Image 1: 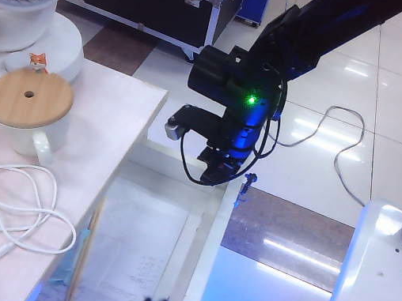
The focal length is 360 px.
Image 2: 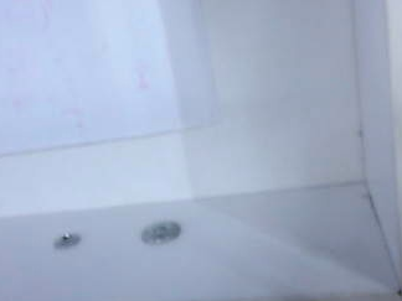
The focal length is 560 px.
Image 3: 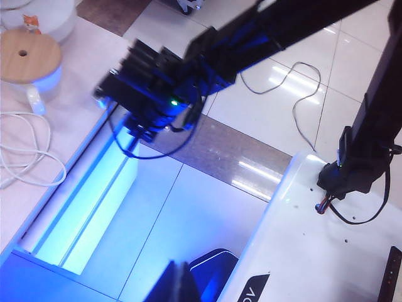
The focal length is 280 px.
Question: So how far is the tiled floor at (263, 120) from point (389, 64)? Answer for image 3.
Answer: About 1.28 m, straight-line.

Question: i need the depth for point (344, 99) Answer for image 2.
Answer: Somewhere near 0.19 m.

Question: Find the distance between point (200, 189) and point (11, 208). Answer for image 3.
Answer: Around 0.92 m, point to point.

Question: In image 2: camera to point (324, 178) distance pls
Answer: Around 0.20 m.

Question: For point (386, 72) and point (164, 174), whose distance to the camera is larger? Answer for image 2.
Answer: That's point (164, 174).

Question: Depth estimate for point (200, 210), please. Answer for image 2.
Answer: It's 0.20 m away.

